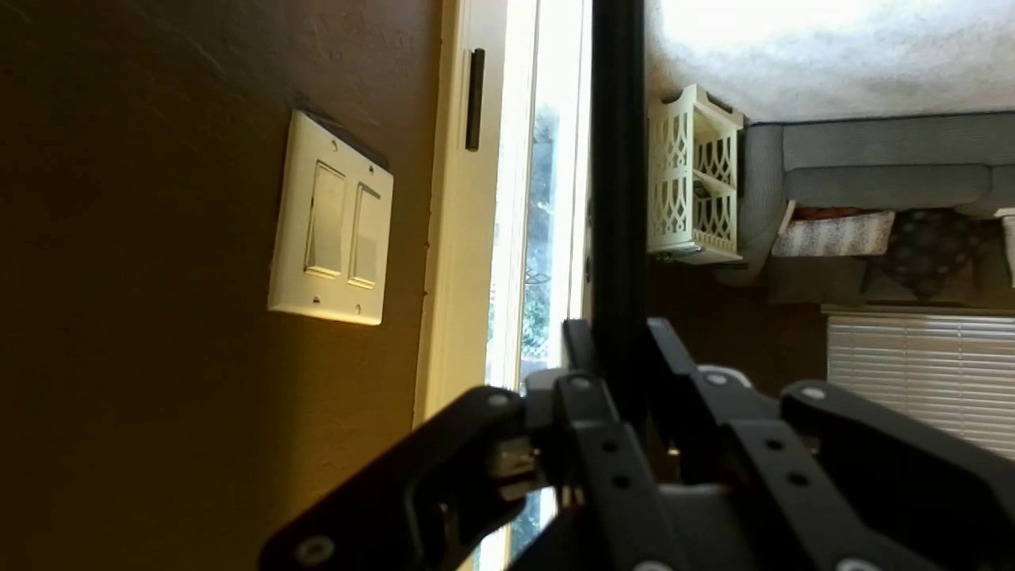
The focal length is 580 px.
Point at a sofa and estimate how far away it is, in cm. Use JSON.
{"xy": [889, 143], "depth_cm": 277.1}
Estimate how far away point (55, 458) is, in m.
0.214
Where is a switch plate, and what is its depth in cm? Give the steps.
Position in the image: (333, 222)
Edges: (323, 318), (345, 144)
Size in the image = sqrt((345 - 323)^2 + (318 - 144)^2) = 175 px
Real size: about 11.3 cm
Depth = focal length * real size / size in the image = 580 * 11.3 / 175 = 37.5 cm
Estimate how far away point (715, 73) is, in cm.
254.9
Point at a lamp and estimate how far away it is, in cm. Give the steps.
Position in the image: (618, 175)
Edges: (591, 210), (645, 210)
Size in the image = 645 - 591 = 54 px
Real size: about 1.4 cm
Depth = focal length * real size / size in the image = 580 * 1.4 / 54 = 15.0 cm
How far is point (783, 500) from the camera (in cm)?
8.3
